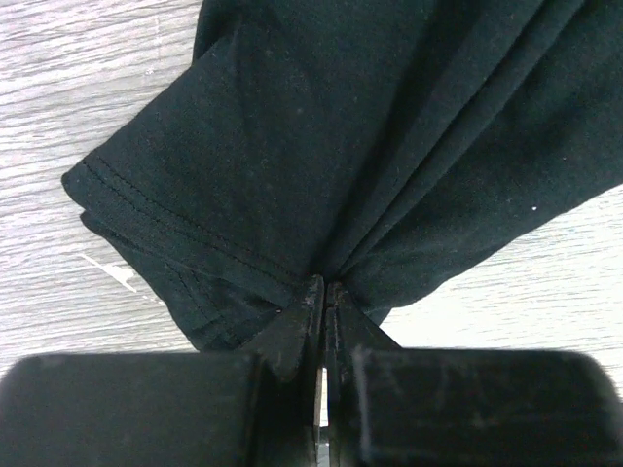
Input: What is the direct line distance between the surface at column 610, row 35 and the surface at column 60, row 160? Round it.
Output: 17 cm
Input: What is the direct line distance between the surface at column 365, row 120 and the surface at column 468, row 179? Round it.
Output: 4 cm
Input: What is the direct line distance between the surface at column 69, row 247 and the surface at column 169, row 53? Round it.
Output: 8 cm
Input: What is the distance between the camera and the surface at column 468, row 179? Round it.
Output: 13 cm
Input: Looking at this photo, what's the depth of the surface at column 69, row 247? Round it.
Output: 16 cm
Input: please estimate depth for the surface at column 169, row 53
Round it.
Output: 12 cm
